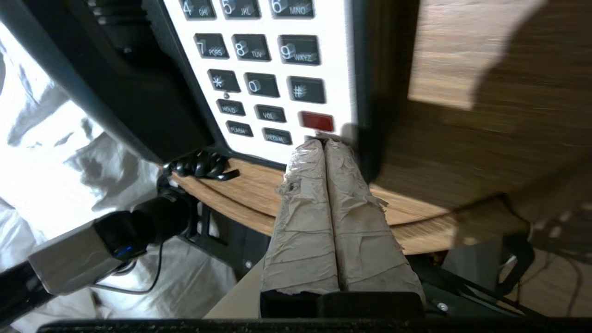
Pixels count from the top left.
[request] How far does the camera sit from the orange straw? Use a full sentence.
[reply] This photo doesn't show any orange straw.
[request] Give the pixel coordinates of a red key.
[reply] <316, 121>
